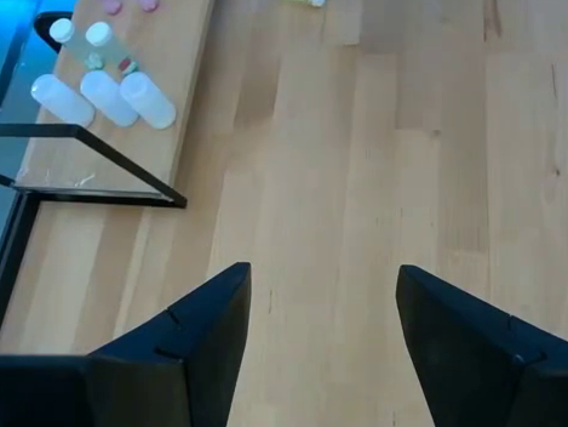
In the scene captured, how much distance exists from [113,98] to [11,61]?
6.224 ft

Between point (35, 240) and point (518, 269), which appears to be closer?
point (518, 269)

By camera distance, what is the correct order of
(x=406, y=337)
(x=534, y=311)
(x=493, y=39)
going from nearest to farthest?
(x=406, y=337) → (x=534, y=311) → (x=493, y=39)

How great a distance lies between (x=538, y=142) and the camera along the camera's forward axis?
0.39 metres

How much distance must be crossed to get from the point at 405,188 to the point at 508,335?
0.36 meters

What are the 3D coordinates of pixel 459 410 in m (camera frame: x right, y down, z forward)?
(0.033, 0.037, 0.073)

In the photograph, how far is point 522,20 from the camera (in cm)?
43.6

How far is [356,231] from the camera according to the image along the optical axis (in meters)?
0.40

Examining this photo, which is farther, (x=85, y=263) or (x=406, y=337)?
(x=85, y=263)

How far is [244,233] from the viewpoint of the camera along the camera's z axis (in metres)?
0.43

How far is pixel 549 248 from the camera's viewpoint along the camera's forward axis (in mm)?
360

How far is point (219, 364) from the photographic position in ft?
0.25

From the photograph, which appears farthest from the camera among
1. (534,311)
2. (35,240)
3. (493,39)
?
(35,240)

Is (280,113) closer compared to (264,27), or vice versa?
(280,113)

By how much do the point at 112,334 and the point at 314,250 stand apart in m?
0.24

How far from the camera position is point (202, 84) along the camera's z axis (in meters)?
0.50

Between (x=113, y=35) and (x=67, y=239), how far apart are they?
241mm

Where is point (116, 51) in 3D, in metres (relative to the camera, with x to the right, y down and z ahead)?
(-0.190, -0.184, 0.447)

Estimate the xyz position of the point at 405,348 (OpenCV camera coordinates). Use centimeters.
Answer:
(11.3, 12.5, 36.0)

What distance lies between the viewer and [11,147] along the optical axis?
0.47 m

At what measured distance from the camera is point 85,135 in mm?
295

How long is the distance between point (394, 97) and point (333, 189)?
0.422 feet
